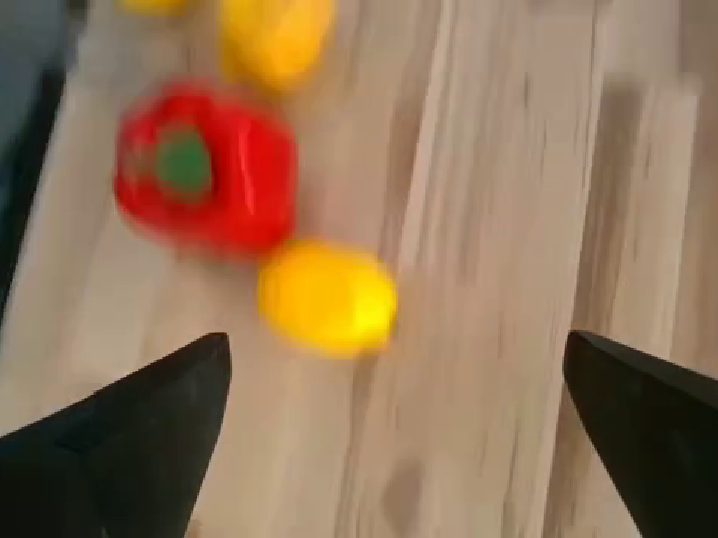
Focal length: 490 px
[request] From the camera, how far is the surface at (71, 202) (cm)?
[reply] 29.6 cm.
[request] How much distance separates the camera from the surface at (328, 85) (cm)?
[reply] 27.6 cm.
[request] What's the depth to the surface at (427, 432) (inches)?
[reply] 9.3 in.
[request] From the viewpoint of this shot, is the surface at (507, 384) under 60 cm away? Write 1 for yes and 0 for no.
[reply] 1
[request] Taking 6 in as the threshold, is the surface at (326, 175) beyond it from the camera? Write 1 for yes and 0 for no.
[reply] 1
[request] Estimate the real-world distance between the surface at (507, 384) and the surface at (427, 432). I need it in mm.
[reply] 45 mm.
